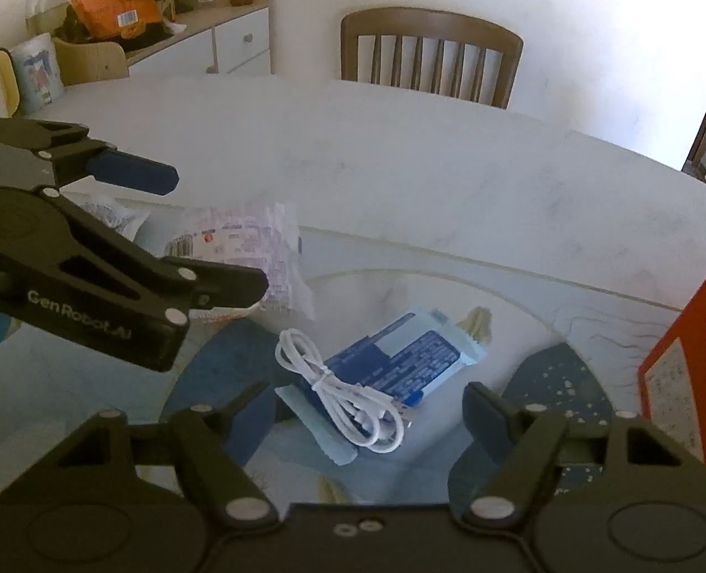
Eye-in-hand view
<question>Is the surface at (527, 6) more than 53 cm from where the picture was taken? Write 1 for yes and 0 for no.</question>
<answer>1</answer>
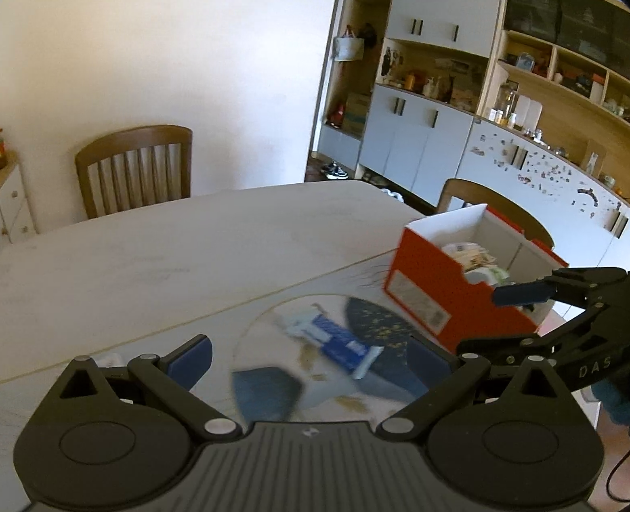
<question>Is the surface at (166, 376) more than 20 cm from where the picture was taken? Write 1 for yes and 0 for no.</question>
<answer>0</answer>
